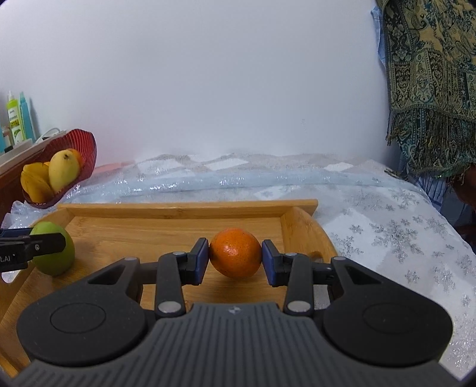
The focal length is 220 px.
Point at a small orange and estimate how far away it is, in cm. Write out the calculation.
Position in the image: (235, 250)
Endpoints: (211, 241), (259, 265)
Apparent size = sqrt((259 - 211)**2 + (265 - 241)**2) = 54 px
True size ~ 3.4 cm
Depth = focal length * true size / apparent size = 220 * 3.4 / 54 = 13.9 cm
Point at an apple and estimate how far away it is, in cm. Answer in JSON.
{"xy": [55, 263], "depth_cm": 16.3}
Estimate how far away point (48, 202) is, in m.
0.32
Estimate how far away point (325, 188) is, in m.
0.33
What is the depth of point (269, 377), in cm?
3.3
